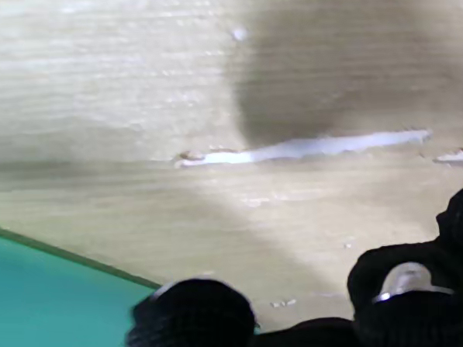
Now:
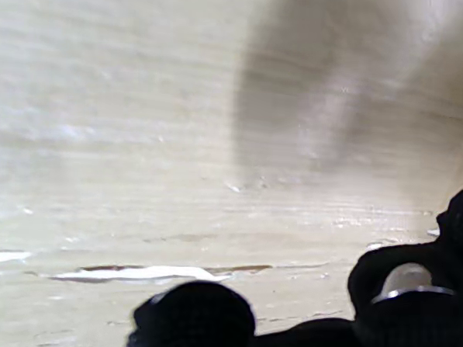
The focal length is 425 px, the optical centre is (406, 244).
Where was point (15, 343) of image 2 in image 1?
[372, 229]
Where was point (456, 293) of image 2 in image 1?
on the gripper
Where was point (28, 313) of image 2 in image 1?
[394, 198]
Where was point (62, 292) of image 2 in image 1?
[429, 176]
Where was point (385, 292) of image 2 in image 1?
on the gripper
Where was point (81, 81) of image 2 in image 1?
out of view
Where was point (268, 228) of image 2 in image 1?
out of view
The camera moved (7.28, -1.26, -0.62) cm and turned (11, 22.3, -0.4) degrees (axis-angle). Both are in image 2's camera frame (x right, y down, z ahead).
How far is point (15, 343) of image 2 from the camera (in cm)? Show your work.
Same point in image 1: (372, 229)
Lens distortion: too large to triangulate
Estimated depth: about 16.5 cm
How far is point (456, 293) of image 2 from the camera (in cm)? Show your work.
Same point in image 1: it moves with the camera, so can't triangulate
Estimated depth: about 6.9 cm
